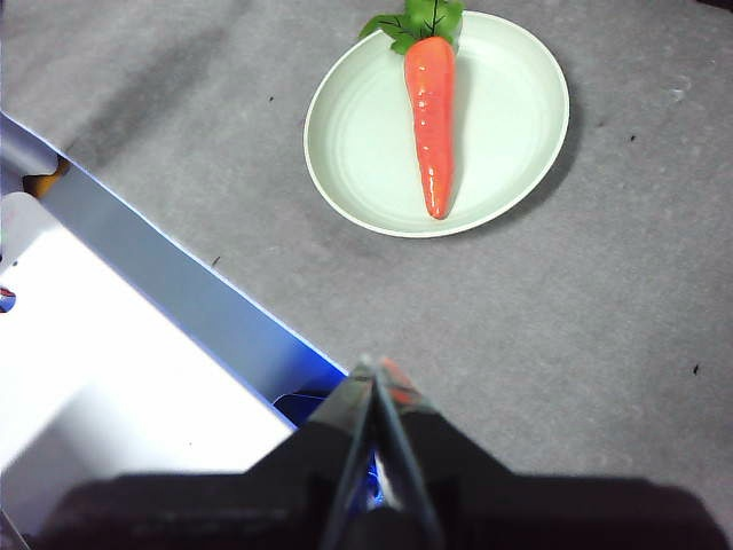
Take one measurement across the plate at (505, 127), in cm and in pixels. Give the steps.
Actual size ≈ 19.8 cm
Edges: (304, 157), (568, 98)
Apparent size = √((568 - 304)² + (157 - 98)²) = 271 px
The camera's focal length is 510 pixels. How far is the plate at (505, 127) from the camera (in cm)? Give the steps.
Distance from the camera = focal length · actual size / apparent size = 510 · 19.8 / 271 = 37.3 cm
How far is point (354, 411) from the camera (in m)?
0.10
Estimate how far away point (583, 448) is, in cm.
31.2
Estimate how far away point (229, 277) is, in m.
0.41
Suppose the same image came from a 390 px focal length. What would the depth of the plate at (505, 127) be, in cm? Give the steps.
Distance from the camera = focal length · actual size / apparent size = 390 · 19.8 / 271 = 28.5 cm
